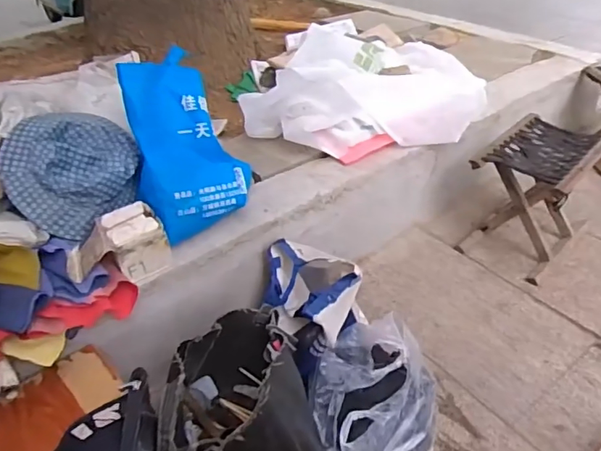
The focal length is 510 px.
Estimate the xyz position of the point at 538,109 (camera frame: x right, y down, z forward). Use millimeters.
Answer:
(786, -382, 1653)

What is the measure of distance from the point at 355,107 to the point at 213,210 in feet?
1.602

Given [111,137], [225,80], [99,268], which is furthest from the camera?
[225,80]

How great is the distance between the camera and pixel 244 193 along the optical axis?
1163mm

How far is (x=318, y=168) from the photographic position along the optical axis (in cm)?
131.6

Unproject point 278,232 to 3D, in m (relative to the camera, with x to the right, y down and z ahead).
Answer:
(-0.051, 0.016, 1.216)

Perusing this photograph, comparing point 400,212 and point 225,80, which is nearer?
point 400,212

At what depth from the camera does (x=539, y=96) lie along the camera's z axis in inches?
64.65

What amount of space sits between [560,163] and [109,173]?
3.427ft

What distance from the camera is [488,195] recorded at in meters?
1.593

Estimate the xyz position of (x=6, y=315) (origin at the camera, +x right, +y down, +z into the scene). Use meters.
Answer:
(-0.546, 0.166, 0.972)

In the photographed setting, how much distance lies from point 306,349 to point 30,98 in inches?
38.40

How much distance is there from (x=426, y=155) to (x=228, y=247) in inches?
24.32

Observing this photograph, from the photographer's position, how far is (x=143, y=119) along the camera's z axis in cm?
104.5

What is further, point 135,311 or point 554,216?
point 554,216

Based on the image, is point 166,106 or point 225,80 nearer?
point 166,106

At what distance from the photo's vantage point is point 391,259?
1425mm

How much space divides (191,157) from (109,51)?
3.509 ft

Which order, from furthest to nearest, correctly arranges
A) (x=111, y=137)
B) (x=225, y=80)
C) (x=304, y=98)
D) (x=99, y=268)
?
(x=225, y=80), (x=304, y=98), (x=111, y=137), (x=99, y=268)

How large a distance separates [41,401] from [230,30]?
145.3 centimetres

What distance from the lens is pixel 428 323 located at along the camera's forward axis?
1204 mm

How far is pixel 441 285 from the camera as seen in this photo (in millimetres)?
1307

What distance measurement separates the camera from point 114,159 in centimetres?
117.7
